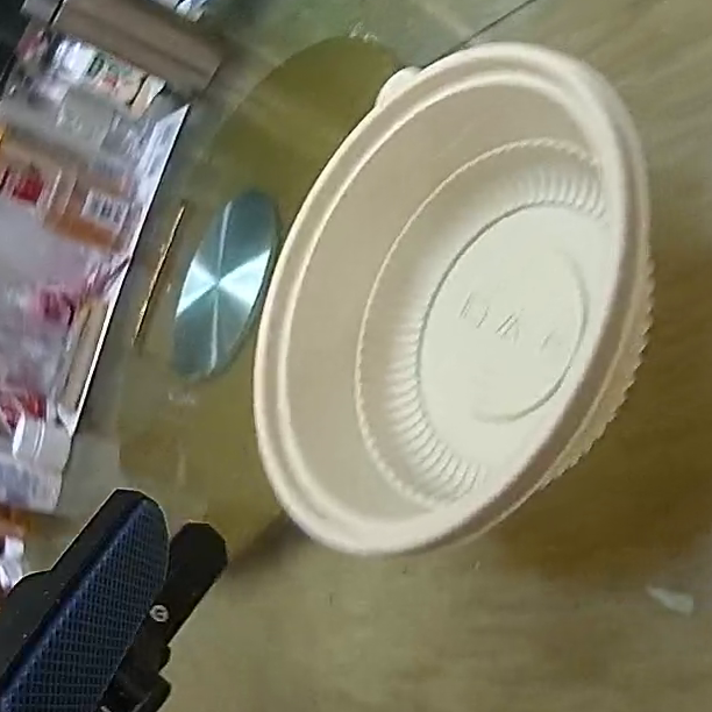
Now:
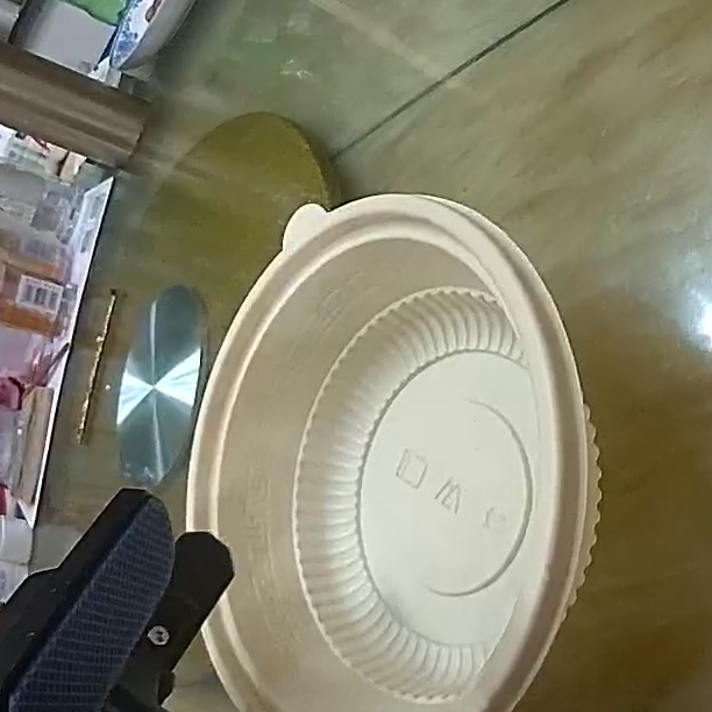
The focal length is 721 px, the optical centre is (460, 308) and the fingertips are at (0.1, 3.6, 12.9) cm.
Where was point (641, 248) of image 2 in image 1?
[691, 136]
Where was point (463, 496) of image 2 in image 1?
[523, 327]
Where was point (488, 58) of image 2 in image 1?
out of view
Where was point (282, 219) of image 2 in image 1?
[368, 102]
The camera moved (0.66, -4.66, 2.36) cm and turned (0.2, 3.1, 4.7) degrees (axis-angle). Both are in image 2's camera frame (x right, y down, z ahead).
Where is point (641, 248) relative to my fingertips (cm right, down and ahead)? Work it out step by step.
In image 1: (691, 136)
Lens distortion: too large to triangulate
Depth by eye: about 22.2 cm
Right of the camera = (x - centre x) * depth / focal length = (641 - 460) * 22.2 / 721 = 5.6 cm
Down from the camera = (y - centre y) * depth / focal length = (248 - 308) * 22.2 / 721 = -1.8 cm
Offset = (right, down, depth) - fingertips = (5.6, -1.8, 22.2) - (0.1, 3.6, 12.9) = (5.5, -5.4, 9.3) cm
Is that point where the fingertips would close? no
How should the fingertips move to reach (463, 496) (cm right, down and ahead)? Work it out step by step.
In image 1: (523, 327)
Lens distortion: small
Without the rotation = (523, 327) rotated by (-0.2, -3.1, -4.7) degrees = (485, 326)
Disparity in y = 326 - 496 = -170 px
Pixels from centre = 326 - 308 = 18 px
Depth = (focal length * move down - pixels from centre * move ahead) / disparity = (721 * (-4.66) - 18 * 2.36) / (-170) = (-3359.86 - 42.48) / (-170) = -3402.34 / (-170) = 20.0 cm
Right of the camera = (x - centre x) * depth / focal length = (463 - 460) * 20.0 / 721 = 0.1 cm
Down from the camera = (y - centre y) * depth / focal length = (496 - 308) * 20.0 / 721 = 5.2 cm
Offset = (right, down, depth) - fingertips = (0.1, 5.2, 20.0) - (0.1, 3.6, 12.9) = (0.0, 1.6, 7.1) cm
Is that point where the fingertips would close? no
